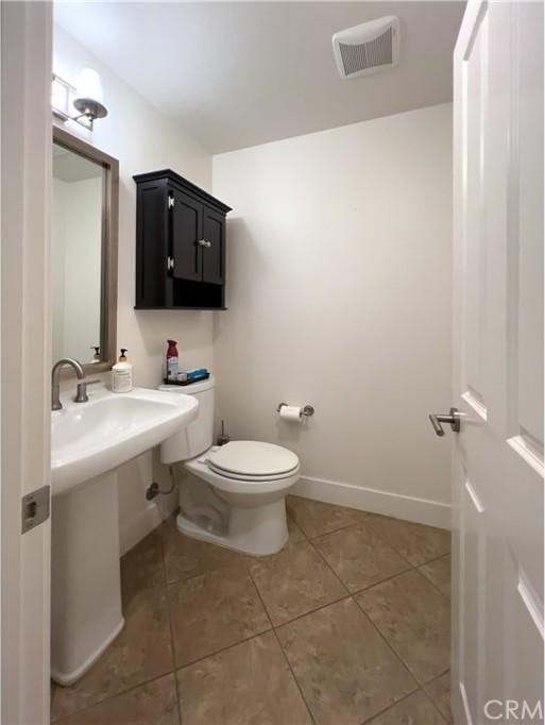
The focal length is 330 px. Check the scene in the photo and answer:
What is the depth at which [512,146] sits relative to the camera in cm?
51

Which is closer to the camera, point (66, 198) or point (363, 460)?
point (66, 198)

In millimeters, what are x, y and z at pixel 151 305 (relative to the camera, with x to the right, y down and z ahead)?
(-589, -277, 1586)

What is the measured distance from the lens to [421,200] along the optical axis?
1.74m

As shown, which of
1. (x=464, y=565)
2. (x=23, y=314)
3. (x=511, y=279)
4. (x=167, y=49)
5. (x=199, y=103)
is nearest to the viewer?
(x=23, y=314)

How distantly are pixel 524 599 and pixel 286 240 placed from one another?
1.93 m

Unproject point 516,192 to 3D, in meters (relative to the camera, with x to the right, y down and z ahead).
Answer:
(0.38, -0.26, 0.50)

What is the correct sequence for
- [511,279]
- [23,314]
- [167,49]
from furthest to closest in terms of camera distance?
[167,49] → [511,279] → [23,314]

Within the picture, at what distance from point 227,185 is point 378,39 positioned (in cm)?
113

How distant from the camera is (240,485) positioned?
150 cm

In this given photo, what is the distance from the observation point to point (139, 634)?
3.86 ft

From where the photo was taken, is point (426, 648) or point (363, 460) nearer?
point (426, 648)

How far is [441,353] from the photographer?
1754 millimetres

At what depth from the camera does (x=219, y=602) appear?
1.31 meters

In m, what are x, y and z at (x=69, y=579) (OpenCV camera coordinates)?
(-0.64, 0.68, 1.02)

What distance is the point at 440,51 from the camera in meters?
1.34

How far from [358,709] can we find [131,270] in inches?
72.9

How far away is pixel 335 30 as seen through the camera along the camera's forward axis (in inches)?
48.8

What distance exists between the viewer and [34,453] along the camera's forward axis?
463 mm

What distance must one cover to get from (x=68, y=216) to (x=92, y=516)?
3.70ft

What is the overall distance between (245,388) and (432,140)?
1.74 meters

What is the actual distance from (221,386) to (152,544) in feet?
3.32

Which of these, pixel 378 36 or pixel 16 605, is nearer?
pixel 16 605
